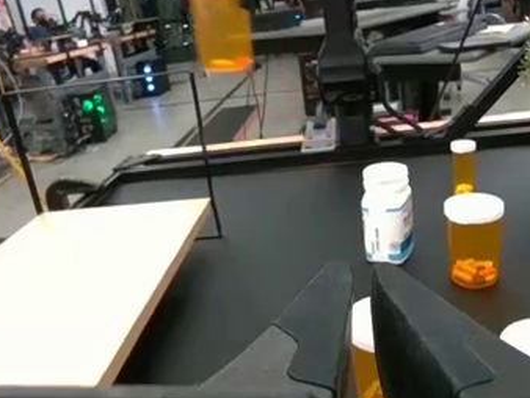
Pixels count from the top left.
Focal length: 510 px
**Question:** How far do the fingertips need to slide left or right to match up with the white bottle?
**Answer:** Right by 5.6 centimeters

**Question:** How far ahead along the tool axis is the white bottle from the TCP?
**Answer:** Around 31.5 centimeters

